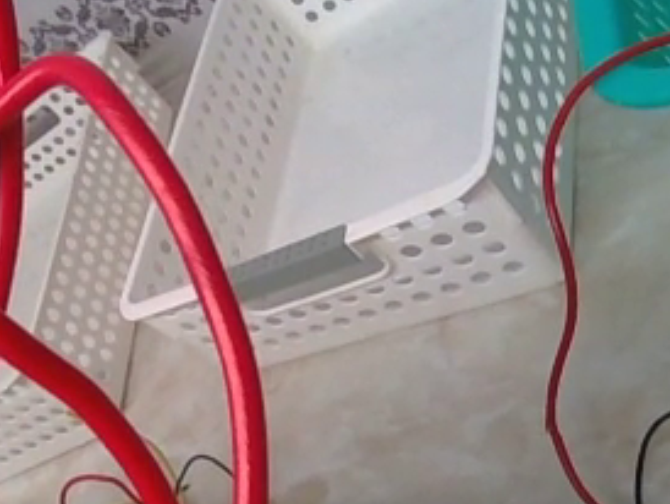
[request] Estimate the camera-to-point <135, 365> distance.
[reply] 59.7cm
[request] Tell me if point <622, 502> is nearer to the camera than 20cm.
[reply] no
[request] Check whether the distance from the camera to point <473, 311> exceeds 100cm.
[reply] no
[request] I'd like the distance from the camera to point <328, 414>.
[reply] 46.4cm
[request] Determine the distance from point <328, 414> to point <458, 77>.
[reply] 20.8cm
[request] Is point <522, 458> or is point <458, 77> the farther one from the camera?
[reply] point <458, 77>
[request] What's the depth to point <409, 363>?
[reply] 45.3cm
